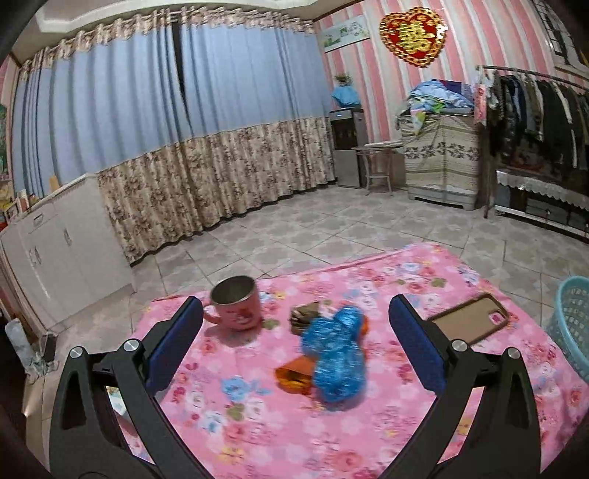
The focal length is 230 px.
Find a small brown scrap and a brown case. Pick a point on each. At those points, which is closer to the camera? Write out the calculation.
Small brown scrap: pixel (306, 315), depth ≈ 31.9 cm
Brown case: pixel (471, 317), depth ≈ 25.6 cm
Depths: 25.6 < 31.9
Answer: brown case
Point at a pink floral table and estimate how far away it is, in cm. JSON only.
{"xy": [405, 280], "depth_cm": 38.0}
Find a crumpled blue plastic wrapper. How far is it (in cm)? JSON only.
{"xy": [337, 354], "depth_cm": 24.2}
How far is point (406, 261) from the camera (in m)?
0.436
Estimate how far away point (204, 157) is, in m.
2.054
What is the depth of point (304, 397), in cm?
22.3
